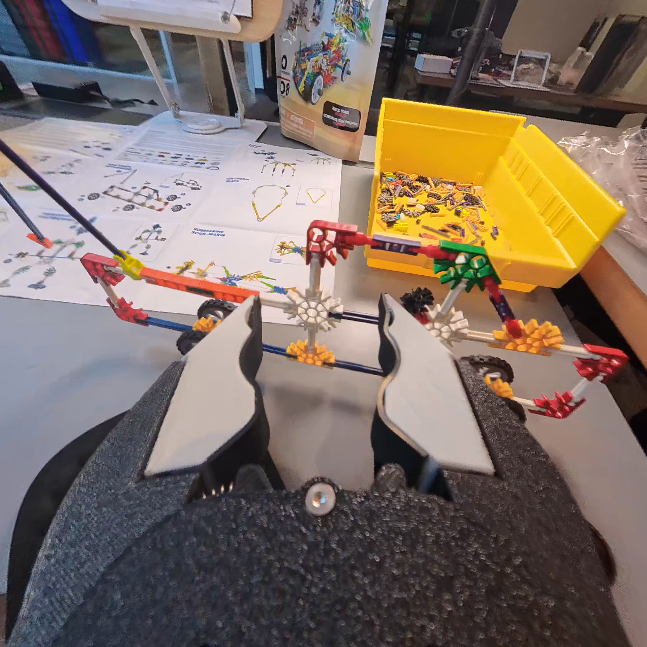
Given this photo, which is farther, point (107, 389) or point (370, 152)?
point (370, 152)

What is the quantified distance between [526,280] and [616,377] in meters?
0.118

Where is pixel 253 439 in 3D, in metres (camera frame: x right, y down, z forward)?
(-0.018, 0.030, 0.070)

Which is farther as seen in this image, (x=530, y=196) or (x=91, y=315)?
(x=530, y=196)

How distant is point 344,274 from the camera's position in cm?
30.6

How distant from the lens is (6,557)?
14.3 cm

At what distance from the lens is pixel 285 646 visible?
0.120 ft

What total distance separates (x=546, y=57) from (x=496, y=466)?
6.926 feet

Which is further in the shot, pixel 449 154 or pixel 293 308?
pixel 449 154

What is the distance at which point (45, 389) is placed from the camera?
0.657ft

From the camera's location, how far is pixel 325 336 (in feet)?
0.820

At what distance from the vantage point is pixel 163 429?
0.224ft

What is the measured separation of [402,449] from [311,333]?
0.359ft

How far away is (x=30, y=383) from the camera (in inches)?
7.96

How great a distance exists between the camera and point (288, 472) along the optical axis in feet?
0.582

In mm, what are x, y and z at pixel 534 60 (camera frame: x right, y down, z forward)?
(1047, -1304, 1346)

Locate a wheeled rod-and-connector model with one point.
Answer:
(311, 311)

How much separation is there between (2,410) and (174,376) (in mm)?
210
